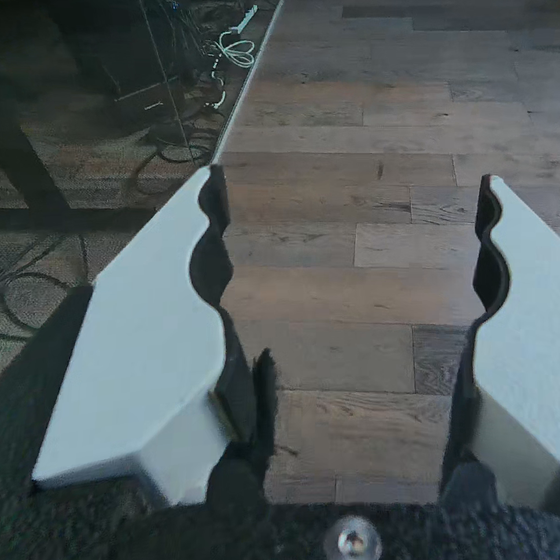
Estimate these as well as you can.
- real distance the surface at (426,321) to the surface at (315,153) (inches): 29.0
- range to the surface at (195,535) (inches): 2.2
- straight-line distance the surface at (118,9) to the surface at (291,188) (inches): 25.4
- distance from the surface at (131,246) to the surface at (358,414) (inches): 36.3
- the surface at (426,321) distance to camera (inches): 42.0
